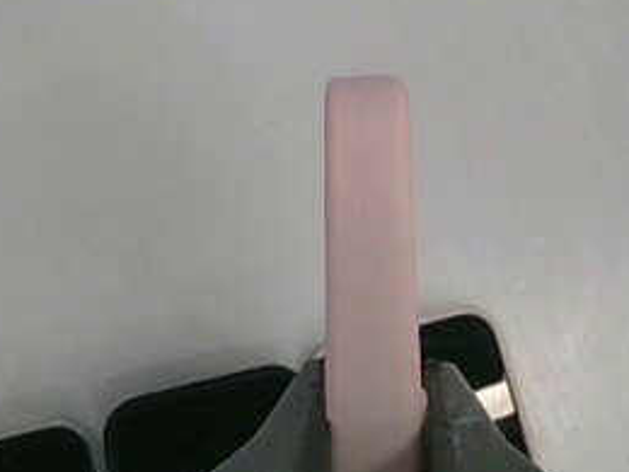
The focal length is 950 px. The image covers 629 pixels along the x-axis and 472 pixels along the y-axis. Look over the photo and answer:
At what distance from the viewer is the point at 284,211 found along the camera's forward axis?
371 millimetres

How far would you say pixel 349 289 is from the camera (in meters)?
0.12

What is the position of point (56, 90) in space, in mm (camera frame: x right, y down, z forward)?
(-98, -55, 374)

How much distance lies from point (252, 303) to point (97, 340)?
0.06 metres

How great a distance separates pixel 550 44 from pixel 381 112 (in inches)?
11.22

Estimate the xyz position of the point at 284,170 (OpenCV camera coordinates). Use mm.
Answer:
(-11, -25, 374)

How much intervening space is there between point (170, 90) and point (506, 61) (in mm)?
137

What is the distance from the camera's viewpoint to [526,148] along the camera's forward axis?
1.258 ft

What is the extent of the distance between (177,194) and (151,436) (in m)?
0.09

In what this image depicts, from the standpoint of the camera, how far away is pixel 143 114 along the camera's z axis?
375 mm

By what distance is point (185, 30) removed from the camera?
38.3 cm

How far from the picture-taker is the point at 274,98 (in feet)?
1.25

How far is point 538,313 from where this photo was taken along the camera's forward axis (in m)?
0.37

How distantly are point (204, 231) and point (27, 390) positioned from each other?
8.6 cm

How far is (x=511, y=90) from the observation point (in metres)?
0.39

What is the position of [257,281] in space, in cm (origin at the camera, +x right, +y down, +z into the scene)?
(-2.1, 1.8, 36.4)

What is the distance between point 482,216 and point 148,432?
15.2 centimetres

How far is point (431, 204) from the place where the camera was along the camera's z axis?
37.5 cm
